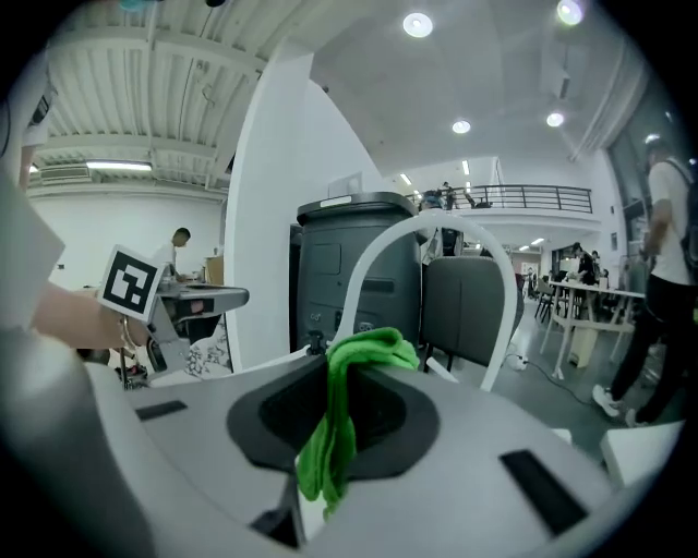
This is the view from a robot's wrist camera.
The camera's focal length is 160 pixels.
What depth does the camera see the point at (454, 311) at?
[a] 56.5 cm
[b] 92.4 cm
[c] 151.0 cm
a
hey which is further back, the point at (481, 317) or the point at (474, 196)
[a] the point at (481, 317)
[b] the point at (474, 196)
b
Between the point at (474, 196) and the point at (405, 176), how far is it?
[a] 256.2 cm
[b] 129.8 cm
[c] 65.8 cm
[d] 33.3 cm
a
Tell me whether the point at (211, 374) is closer to the camera than the point at (449, 268).
[a] No
[b] Yes
a
camera to the point at (313, 129) distance pls
[a] 165.3 cm
[b] 108.3 cm
a
How much distance separates the camera from the point at (405, 176)?
[a] 532.6 cm
[b] 146.7 cm
[c] 279.5 cm
a
